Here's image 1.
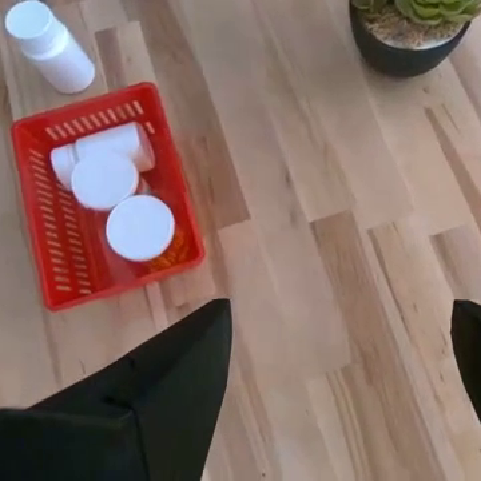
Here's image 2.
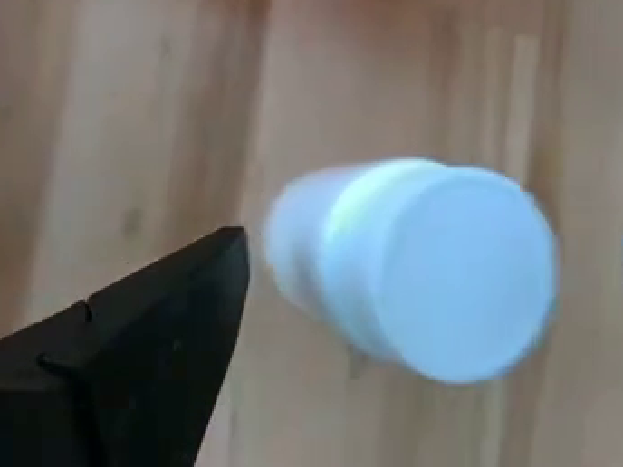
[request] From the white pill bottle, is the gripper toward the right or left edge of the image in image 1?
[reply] Right.
